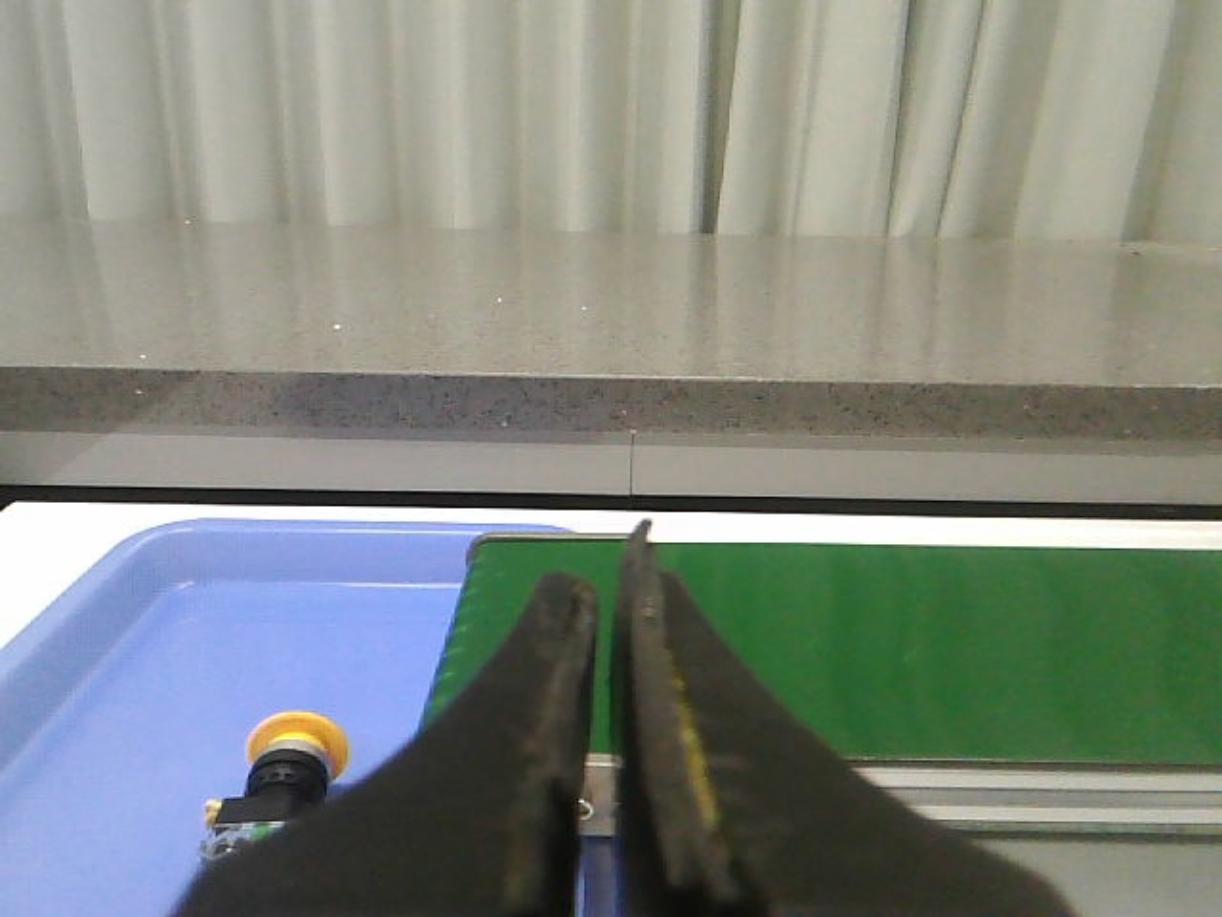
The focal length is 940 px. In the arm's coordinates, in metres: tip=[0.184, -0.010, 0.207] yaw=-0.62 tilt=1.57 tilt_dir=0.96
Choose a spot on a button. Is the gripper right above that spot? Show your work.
Button: pixel (287, 767)
Where the gripper would land: below the image
Error right in the image ≈ -0.125 m
Error up in the image ≈ 0.189 m
Image right, in the arm's axes = (cos(yaw), sin(yaw)) = (cos(-0.62), sin(-0.62)) = (0.814, -0.581)
Image up, in the arm's axes = (-sin(yaw), cos(yaw)) = (0.581, 0.814)
Move = error right × image right + error up × image up = -0.125 × (0.814, -0.581) + 0.189 × (0.581, 0.814) = (0.008, 0.226) m
New position = tip + move = (0.184, -0.010) + (0.008, 0.226) = (0.192, 0.216) m
Length of the move = √(0.008² + 0.226²) = 0.226 m
Lined up (within 0.02 m)? 0.226 ≥ 0.02, so no
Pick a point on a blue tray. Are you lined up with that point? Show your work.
Blue tray: pixel (212, 629)
Where the gripper would land: below the image
Error right in the image ≈ -0.208 m
Error up in the image ≈ 0.322 m
Image right, in the arm's axes = (cos(yaw), sin(yaw)) = (cos(-0.62), sin(-0.62)) = (0.814, -0.581)
Image up, in the arm's axes = (-sin(yaw), cos(yaw)) = (0.581, 0.814)
Move = error right × image right + error up × image up = -0.208 × (0.814, -0.581) + 0.322 × (0.581, 0.814) = (0.018, 0.383) m
New position = tip + move = (0.184, -0.010) + (0.018, 0.383) = (0.202, 0.373) m
Length of the move = √(0.018² + 0.383²) = 0.383 m
Lined up (within 0.02 m)? 0.383 ≥ 0.02, so no
